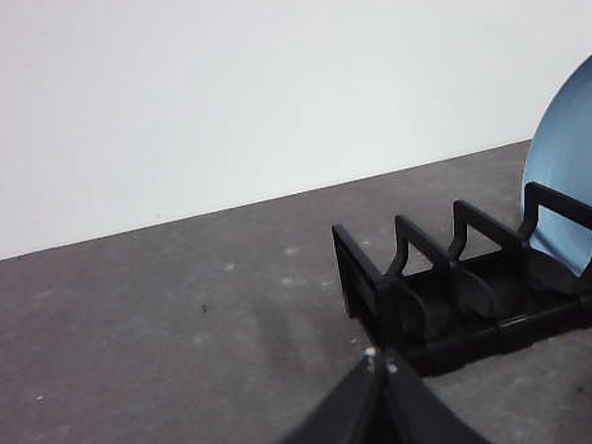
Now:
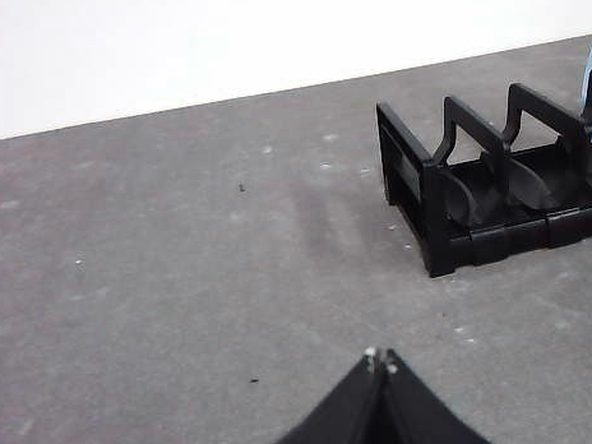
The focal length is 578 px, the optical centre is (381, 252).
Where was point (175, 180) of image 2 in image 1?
[138, 304]
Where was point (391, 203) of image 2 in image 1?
[351, 315]
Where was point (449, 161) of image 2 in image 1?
[404, 272]
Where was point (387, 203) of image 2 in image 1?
[347, 316]
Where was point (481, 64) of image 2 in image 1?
[431, 172]
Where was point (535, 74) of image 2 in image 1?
[480, 180]
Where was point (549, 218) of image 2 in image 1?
[499, 326]
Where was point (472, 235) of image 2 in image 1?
[429, 346]
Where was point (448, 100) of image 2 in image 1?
[398, 218]
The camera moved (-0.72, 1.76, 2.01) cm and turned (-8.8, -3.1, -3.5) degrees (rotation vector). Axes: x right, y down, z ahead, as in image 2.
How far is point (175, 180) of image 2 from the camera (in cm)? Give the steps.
Match in image 1: (138, 304)
Lens distortion: small
Corrected for the turn = (138, 304) rotated by (8.8, 3.1, 3.5) degrees = (174, 201)
Parallax in y = 201 - 180 = 21 px
Pixels from centre = 201 - 252 = -51 px
Depth = (focal length * move down - pixels from centre * move ahead) / parallax = (578 * 1.76 - (-51) * 2.01) / 21 = (1017.28 - (-102.51)) / 21 = 1119.79 / 21 = 53.3 cm
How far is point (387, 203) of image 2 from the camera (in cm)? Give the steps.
Match in image 1: (347, 316)
Lens distortion: small
Corrected for the turn = (347, 316) rotated by (8.8, 3.1, 3.5) degrees = (377, 226)
Parallax in y = 226 - 203 = 23 px
Pixels from centre = 226 - 252 = -26 px
Depth = (focal length * move down - pixels from centre * move ahead) / parallax = (578 * 1.76 - (-26) * 2.01) / 23 = (1017.28 - (-52.26)) / 23 = 1069.54 / 23 = 46.5 cm
